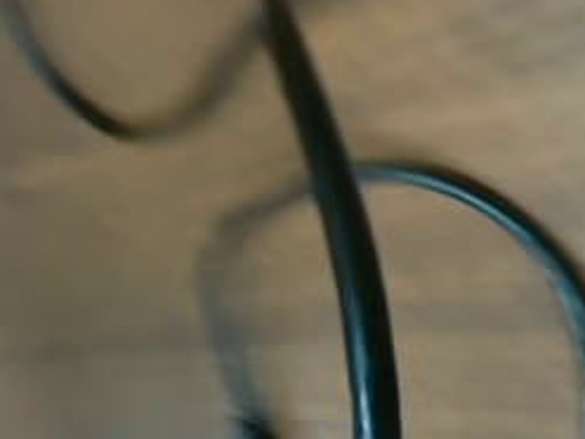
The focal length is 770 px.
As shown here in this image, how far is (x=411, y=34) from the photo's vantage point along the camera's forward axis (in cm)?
16.7

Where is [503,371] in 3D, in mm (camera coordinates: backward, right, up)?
(-180, 51, -37)

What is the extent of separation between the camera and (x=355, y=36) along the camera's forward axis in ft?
0.582

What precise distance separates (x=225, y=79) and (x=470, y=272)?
8.7 cm

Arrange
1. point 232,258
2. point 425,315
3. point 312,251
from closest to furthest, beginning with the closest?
point 425,315 → point 312,251 → point 232,258

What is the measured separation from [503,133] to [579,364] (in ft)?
0.179

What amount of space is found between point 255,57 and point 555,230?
0.296ft

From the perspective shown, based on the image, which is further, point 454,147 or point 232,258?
point 232,258

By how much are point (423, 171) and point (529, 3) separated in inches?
1.83

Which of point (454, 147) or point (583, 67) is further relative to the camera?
point (454, 147)

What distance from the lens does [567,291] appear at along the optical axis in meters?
0.160

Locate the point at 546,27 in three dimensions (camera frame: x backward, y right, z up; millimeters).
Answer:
(-144, 49, 37)

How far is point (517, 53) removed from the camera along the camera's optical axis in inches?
5.91

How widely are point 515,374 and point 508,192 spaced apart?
4.6 cm

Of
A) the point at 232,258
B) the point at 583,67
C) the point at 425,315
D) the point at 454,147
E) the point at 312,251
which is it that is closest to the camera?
the point at 583,67

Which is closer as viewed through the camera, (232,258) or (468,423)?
(468,423)

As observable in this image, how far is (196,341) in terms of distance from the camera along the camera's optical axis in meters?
0.269

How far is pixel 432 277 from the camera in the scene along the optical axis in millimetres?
185

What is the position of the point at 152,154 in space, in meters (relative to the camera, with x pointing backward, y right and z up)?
(-0.249, -0.043, 0.020)

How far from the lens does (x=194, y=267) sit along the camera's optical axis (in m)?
0.255

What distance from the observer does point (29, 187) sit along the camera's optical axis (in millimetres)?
315

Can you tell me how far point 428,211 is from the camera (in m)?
0.179

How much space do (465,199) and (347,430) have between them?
9.2 cm
